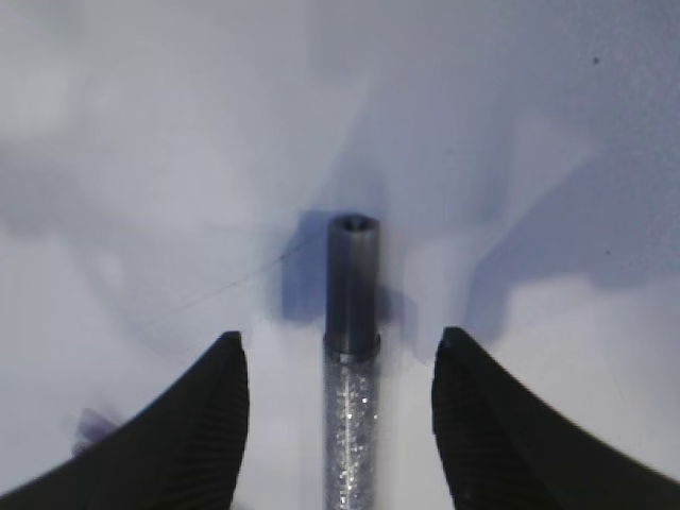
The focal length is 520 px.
**So how far is pixel x=31, y=174 from the point at pixel x=351, y=371? Reply in plain English.**
I get 0.091 metres.

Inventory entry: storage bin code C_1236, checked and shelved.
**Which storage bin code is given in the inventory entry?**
Bin code C_1236

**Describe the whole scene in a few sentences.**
A slim, rod-like object with a smooth dark grey upper part and a speckled, shiny lower part lies on a pale surface. Two dark gripper fingers reach in from the bottom, one on each side of it. Soft bluish shadows fall across the surface, and a small dark purplish shape is partly visible at the lower left.

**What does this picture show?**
It shows a thin two-part rod between two dark gripper fingers, against a pale, shadowed surface.

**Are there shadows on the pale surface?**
Yes, there are soft bluish shadows on it.

